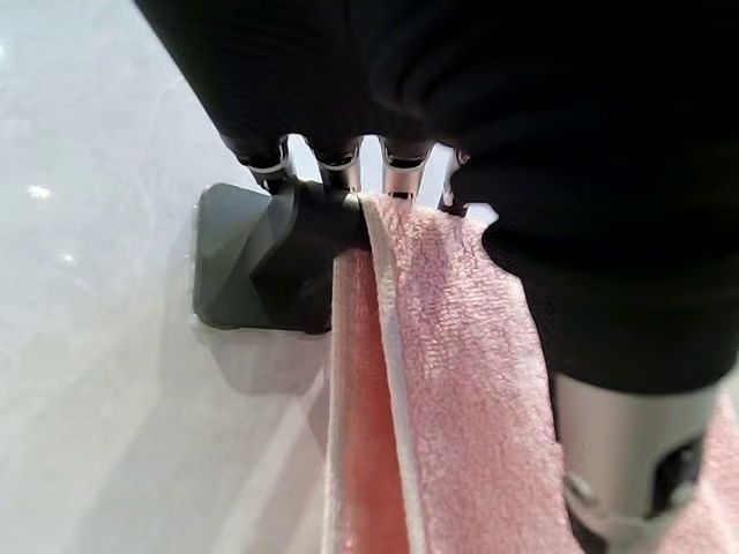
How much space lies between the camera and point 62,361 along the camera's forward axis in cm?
15.5

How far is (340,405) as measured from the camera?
0.151m

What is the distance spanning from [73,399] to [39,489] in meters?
0.035

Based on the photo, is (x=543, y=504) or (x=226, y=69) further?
(x=543, y=504)

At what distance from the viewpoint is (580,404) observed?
2.99 inches

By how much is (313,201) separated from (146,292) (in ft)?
0.323

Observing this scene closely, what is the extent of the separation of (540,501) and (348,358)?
104 millimetres

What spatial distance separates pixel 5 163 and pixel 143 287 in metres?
0.078

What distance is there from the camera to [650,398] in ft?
0.211

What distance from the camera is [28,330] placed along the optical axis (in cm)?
15.0

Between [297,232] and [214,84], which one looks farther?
[297,232]

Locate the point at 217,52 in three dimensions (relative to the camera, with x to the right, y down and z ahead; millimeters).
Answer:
(-30, -47, 69)

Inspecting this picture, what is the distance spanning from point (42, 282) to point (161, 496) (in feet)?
0.356

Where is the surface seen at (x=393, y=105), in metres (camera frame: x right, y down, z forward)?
(0.003, -0.039, 0.073)

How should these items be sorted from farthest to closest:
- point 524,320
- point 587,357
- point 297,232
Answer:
point 524,320 → point 297,232 → point 587,357

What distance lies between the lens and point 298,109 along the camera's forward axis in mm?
85

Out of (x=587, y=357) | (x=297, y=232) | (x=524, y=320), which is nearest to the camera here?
(x=587, y=357)

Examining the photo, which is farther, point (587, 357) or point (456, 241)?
point (456, 241)

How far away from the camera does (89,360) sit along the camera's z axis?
16.0 cm

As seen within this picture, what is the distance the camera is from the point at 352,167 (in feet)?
0.476

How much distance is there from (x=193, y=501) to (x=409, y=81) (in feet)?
0.637

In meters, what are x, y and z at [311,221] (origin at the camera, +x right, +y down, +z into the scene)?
(-0.026, -0.032, 0.145)

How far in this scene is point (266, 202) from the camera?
201 millimetres
